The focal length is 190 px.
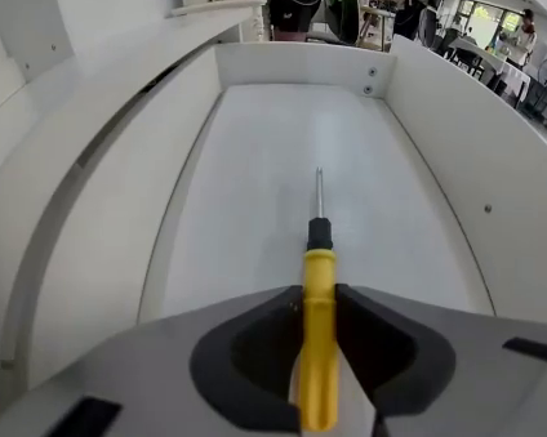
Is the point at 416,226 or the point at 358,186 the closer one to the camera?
the point at 416,226

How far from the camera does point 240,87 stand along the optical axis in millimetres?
278

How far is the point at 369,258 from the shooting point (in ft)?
0.432

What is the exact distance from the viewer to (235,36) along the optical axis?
0.235 meters

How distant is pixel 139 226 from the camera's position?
136 mm

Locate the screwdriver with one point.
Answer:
(318,380)

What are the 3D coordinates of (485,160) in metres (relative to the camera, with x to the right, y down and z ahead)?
(0.175, -0.044, 0.098)

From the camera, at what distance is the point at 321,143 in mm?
197

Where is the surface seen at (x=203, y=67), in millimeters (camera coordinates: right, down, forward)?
(-101, -191, 211)

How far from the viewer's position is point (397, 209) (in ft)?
0.488

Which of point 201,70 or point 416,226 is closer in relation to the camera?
point 416,226

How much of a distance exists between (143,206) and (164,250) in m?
0.036

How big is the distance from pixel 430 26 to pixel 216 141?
8.559 ft

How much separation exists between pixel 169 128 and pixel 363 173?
0.189 metres

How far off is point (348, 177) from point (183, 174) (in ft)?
0.531

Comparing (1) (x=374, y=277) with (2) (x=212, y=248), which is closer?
(1) (x=374, y=277)

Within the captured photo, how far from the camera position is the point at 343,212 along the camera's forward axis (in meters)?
0.153

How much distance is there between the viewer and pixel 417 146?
191 mm
